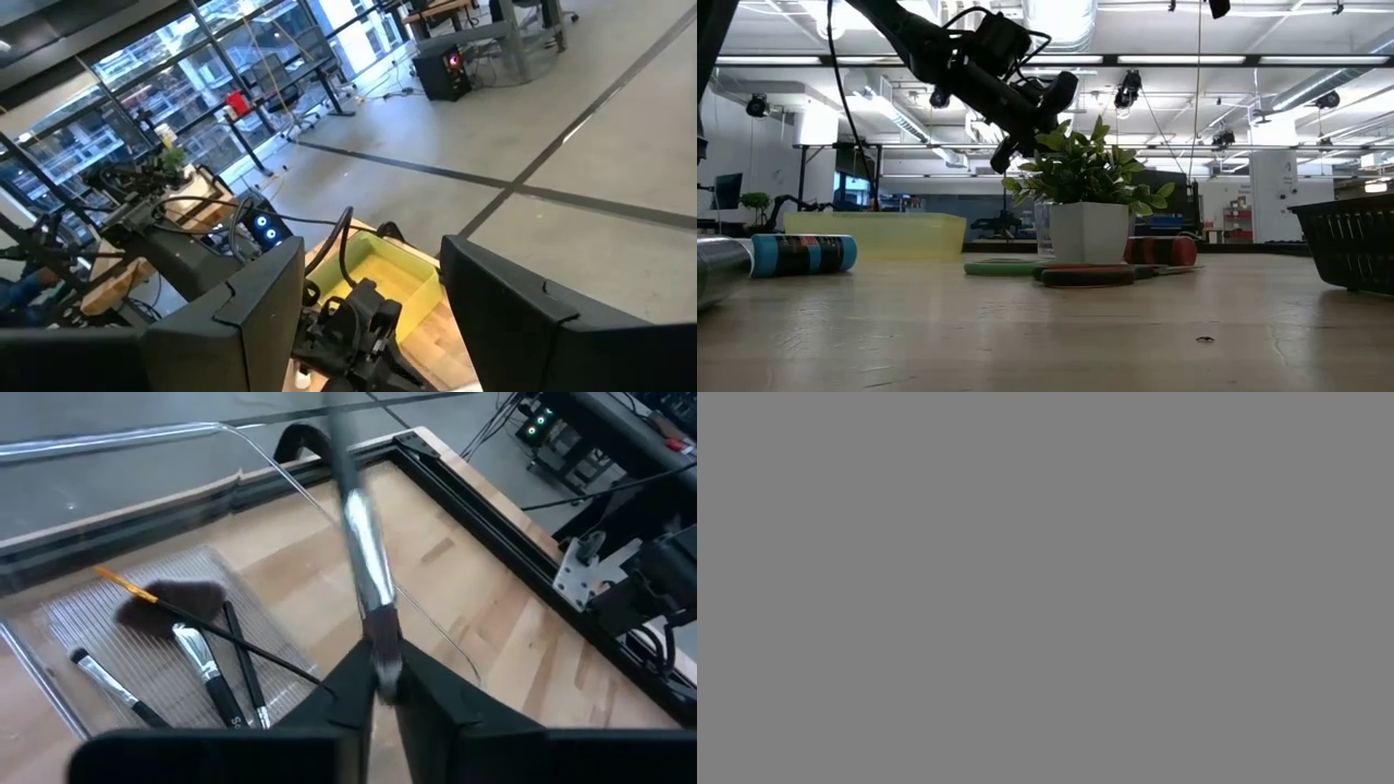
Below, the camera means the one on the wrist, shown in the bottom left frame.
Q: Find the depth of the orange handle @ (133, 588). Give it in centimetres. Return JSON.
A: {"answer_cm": 22.7}
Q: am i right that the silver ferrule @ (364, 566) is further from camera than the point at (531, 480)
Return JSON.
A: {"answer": false}
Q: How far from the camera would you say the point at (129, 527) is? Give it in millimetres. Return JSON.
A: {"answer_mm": 255}
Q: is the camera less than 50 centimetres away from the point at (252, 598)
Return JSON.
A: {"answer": true}
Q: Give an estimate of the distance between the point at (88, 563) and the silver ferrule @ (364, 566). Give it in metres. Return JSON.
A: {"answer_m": 0.225}
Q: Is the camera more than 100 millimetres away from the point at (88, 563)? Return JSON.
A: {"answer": true}
